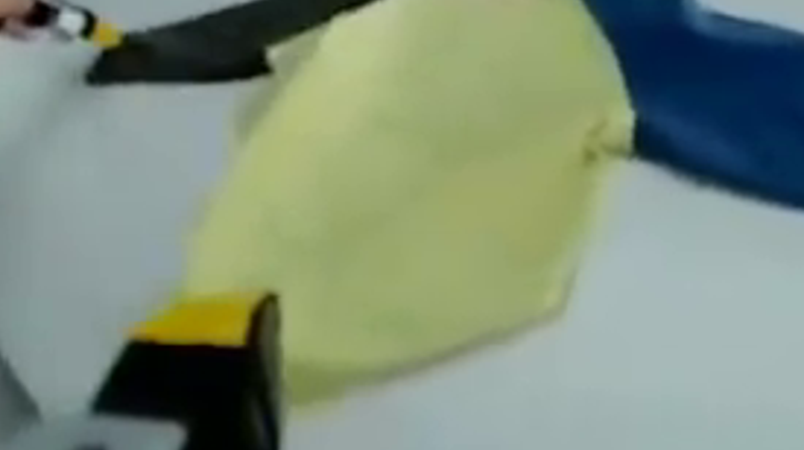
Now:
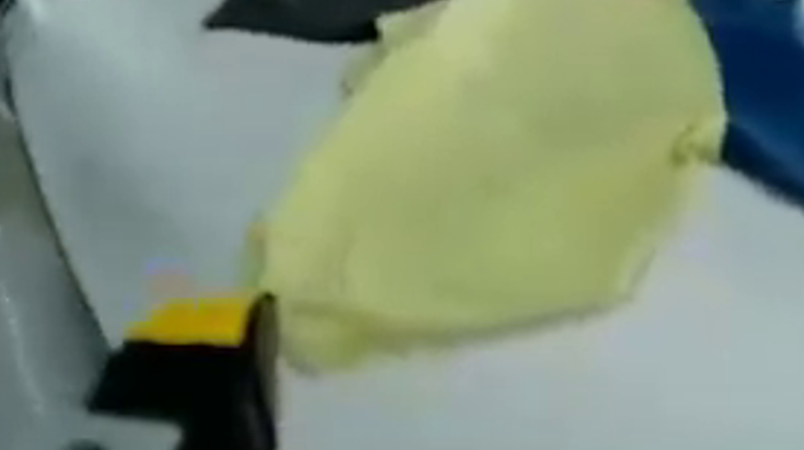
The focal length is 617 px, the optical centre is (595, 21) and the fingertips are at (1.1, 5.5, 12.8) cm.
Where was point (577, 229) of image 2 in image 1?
[500, 242]
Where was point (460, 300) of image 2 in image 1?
[394, 330]
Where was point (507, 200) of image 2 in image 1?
[426, 220]
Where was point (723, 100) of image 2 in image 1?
[627, 93]
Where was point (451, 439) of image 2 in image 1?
out of view
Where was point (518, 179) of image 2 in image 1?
[434, 197]
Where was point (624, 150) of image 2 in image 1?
[535, 154]
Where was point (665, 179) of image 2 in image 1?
[580, 179]
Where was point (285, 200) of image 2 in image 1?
[196, 250]
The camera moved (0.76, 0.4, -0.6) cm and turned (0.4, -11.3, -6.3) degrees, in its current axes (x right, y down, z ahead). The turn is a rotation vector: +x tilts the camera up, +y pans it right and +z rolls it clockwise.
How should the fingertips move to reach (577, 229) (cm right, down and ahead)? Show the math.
Match in image 1: (500, 242)
Lens distortion: too large to triangulate
Depth ≈ 29.9 cm
Right of the camera ≈ -0.9 cm
Down from the camera ≈ 10.5 cm
From the fingertips = (right, down, depth) - fingertips = (-0.9, 10.5, 29.9) - (1.1, 5.5, 12.8) = (-2.0, 5.0, 17.1) cm
Would closing now pinch that exact spot? no
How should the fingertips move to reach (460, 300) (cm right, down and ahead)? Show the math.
Match in image 1: (394, 330)
Lens distortion: too large to triangulate
Depth ≈ 27.7 cm
Right of the camera ≈ -6.7 cm
Down from the camera ≈ 13.7 cm
From the fingertips = (right, down, depth) - fingertips = (-6.7, 13.7, 27.7) - (1.1, 5.5, 12.8) = (-7.8, 8.2, 14.9) cm
Would closing now pinch that exact spot? no
